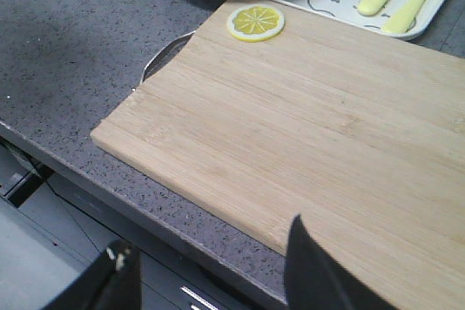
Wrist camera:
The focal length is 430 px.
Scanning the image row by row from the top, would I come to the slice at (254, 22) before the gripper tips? yes
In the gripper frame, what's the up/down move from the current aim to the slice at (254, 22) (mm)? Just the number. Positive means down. -40
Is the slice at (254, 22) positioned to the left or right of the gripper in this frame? right
